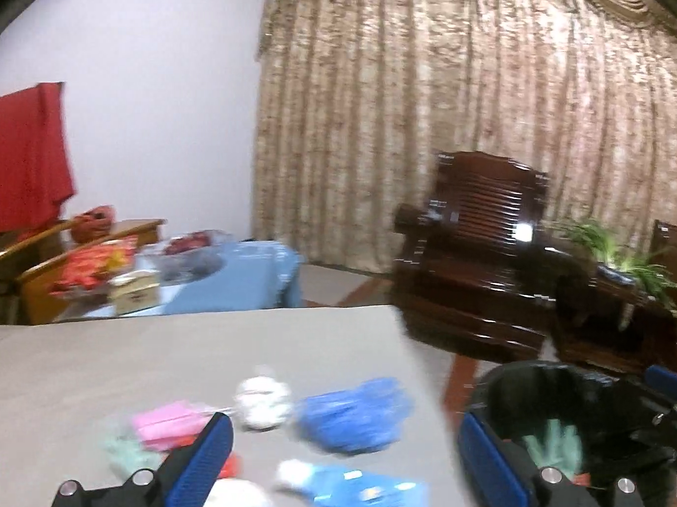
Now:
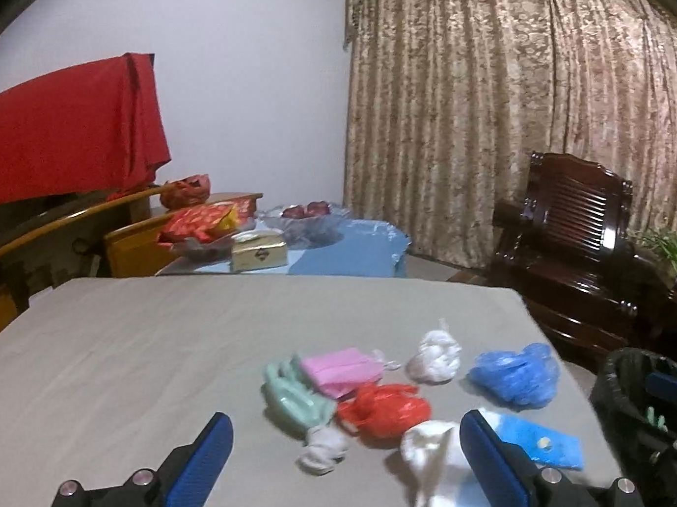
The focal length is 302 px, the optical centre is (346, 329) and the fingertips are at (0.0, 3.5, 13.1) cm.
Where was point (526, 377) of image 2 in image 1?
[351, 422]
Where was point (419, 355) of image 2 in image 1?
[238, 405]
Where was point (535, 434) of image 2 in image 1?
[359, 485]
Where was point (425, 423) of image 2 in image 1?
[224, 482]
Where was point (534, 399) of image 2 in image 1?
[364, 445]
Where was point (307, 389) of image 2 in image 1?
[135, 445]
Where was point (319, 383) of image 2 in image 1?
[140, 441]
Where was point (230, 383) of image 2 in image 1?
[85, 440]
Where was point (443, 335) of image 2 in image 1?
[264, 381]
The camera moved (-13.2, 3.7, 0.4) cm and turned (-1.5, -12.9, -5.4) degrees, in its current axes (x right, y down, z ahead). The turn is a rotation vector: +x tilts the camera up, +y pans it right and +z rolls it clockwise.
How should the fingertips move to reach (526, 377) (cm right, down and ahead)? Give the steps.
Same point in image 1: (351, 422)
Lens distortion: too large to triangulate
Estimated depth ≈ 27.7 cm
Right of the camera ≈ 19.1 cm
Down from the camera ≈ 5.1 cm
Offset = (right, down, depth) − fingertips = (19.1, 5.1, 27.7) − (0.0, 3.5, 13.1) = (19.1, 1.6, 14.6) cm
Between the fingers? no
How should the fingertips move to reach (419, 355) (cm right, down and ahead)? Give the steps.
Same point in image 1: (238, 405)
Lens distortion: too large to triangulate
Estimated depth ≈ 32.2 cm
Right of the camera ≈ 8.0 cm
Down from the camera ≈ 2.8 cm
Offset = (right, down, depth) − fingertips = (8.0, 2.8, 32.2) − (0.0, 3.5, 13.1) = (8.0, -0.7, 19.1) cm
Between the fingers? no
